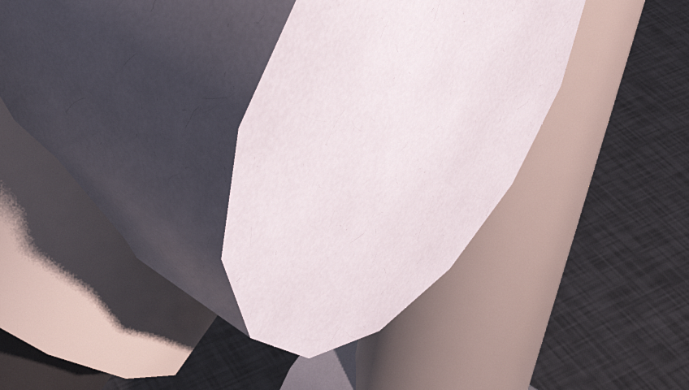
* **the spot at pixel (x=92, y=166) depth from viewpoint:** 20.6 centimeters
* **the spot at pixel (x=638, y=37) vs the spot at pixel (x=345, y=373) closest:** the spot at pixel (x=345, y=373)
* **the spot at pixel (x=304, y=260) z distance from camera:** 21.2 centimeters
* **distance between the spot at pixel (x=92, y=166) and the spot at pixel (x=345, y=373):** 37.9 centimeters
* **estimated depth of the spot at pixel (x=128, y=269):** 22.5 centimeters
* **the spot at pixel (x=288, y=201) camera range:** 19.9 centimeters
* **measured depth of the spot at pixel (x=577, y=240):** 88.8 centimeters
